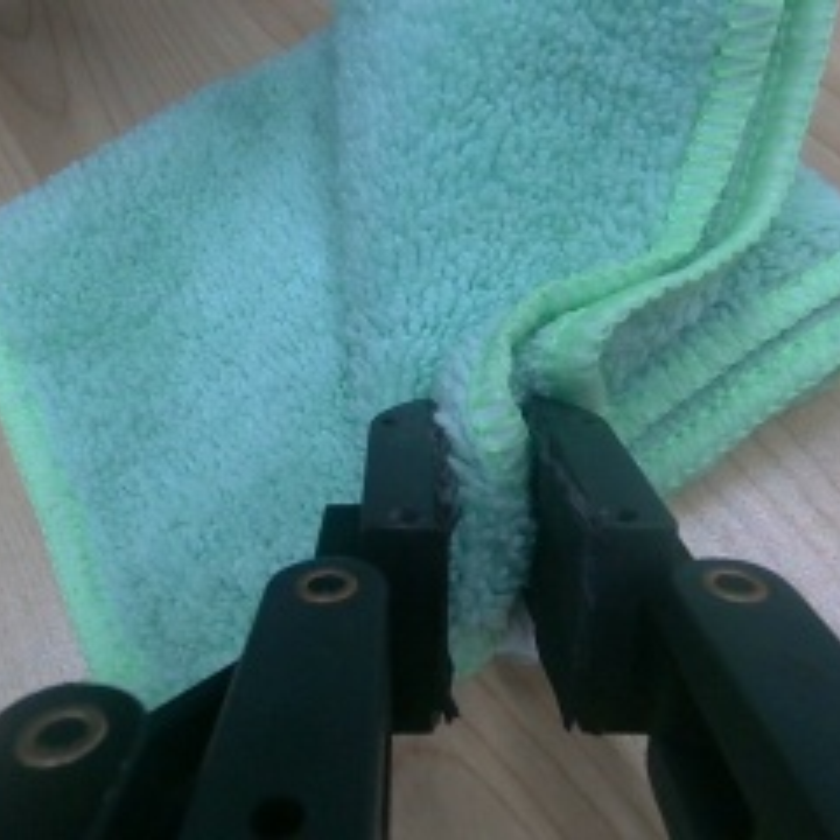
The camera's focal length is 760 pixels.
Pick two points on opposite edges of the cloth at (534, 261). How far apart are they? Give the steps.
True span ~ 12.8 cm
Endpoints: (50, 552), (816, 93)
Span in pixels = sqrt((816 - 50)**2 + (552 - 93)**2) = 893 px
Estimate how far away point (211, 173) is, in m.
0.153
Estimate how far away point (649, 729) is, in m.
0.076
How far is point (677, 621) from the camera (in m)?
0.067
